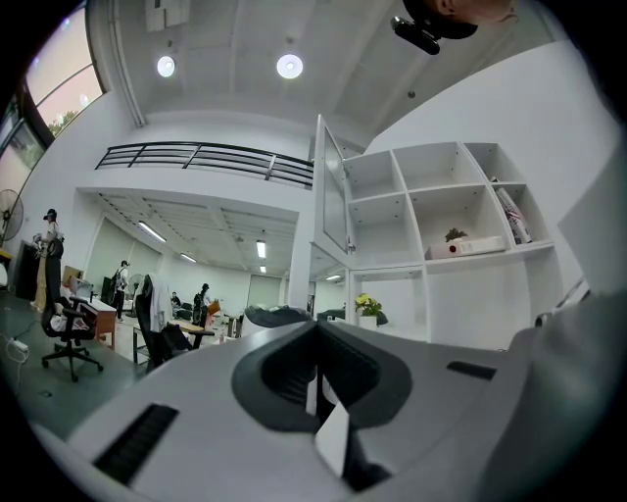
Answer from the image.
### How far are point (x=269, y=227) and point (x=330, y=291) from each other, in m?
Looks like 4.753 m.

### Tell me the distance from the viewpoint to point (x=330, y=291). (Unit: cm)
It's 682.3 cm away.

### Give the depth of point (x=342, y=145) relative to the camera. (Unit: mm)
That's 3442 mm.

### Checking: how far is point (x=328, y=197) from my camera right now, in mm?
Point (x=328, y=197) sits about 453 mm away.

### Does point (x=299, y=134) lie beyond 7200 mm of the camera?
no

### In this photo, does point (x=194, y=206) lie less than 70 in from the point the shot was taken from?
no

